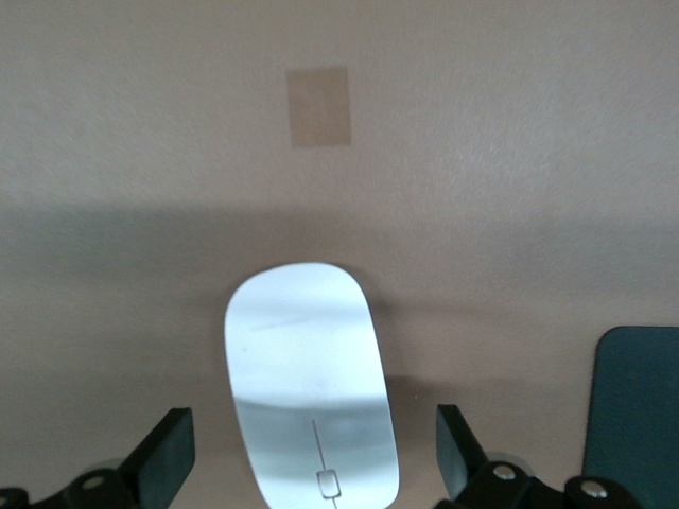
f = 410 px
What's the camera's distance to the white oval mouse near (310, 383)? About 0.161 m.
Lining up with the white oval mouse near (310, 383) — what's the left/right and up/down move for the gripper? 0.002 m left, 0.014 m up.
